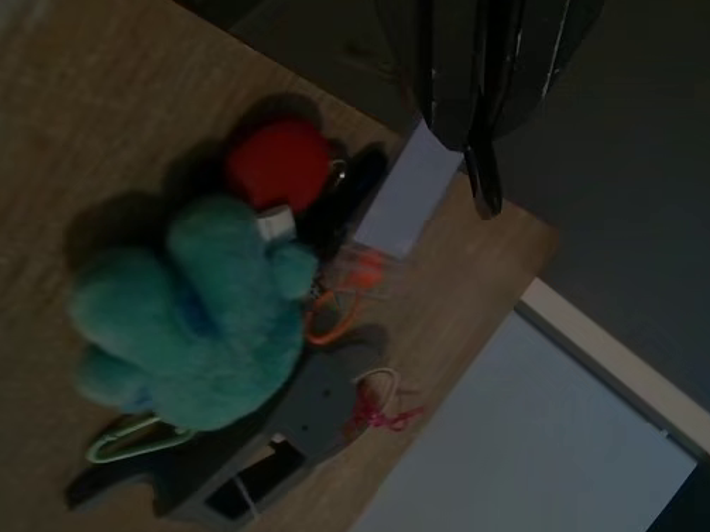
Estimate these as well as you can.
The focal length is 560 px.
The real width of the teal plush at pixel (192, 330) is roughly 83 millimeters.
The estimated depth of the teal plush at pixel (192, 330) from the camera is 177 millimeters.
